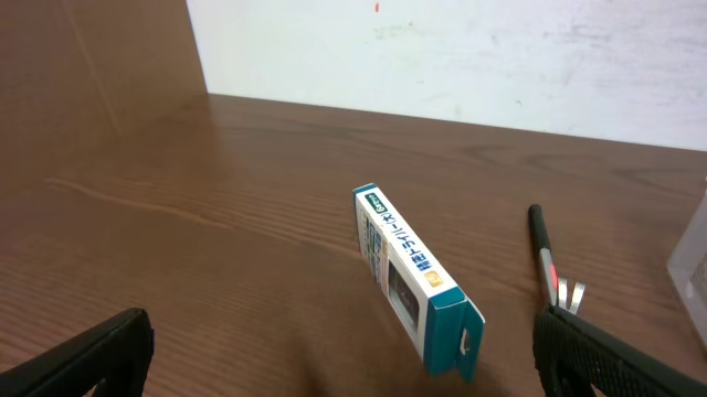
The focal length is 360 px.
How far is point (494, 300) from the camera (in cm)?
30.2
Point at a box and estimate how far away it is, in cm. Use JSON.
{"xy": [440, 315], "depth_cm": 20.7}
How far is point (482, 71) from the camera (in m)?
0.543
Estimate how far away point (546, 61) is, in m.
0.509
